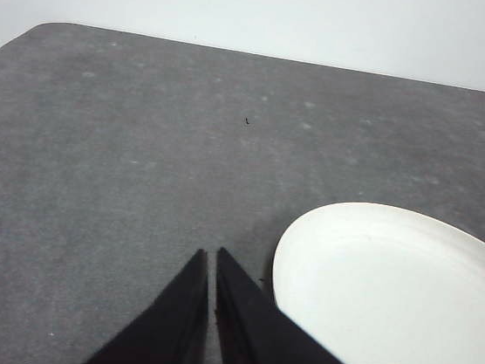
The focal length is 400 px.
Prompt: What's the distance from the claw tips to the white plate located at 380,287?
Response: About 21.3 cm.

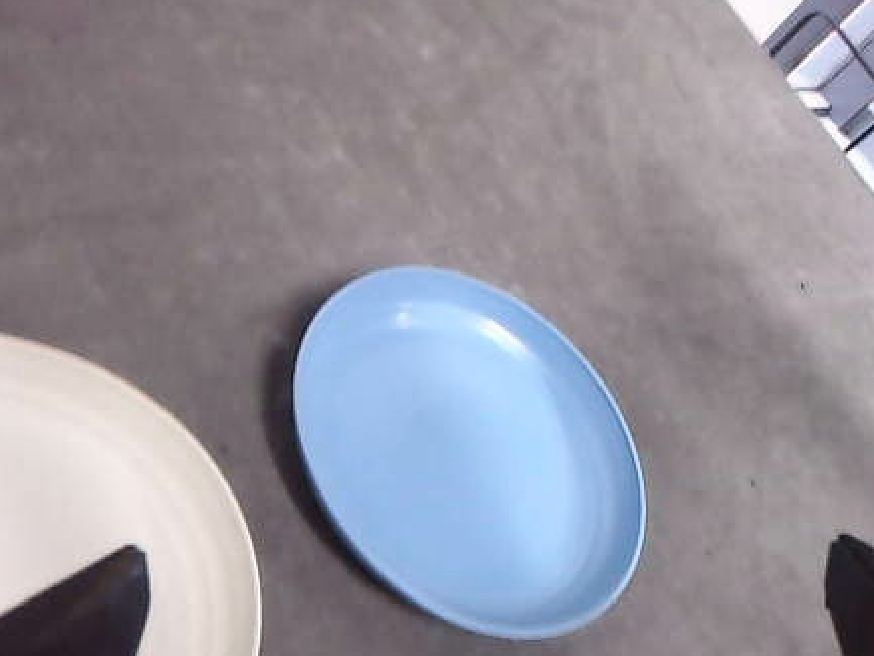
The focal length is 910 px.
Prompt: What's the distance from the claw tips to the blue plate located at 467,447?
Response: About 33.9 cm.

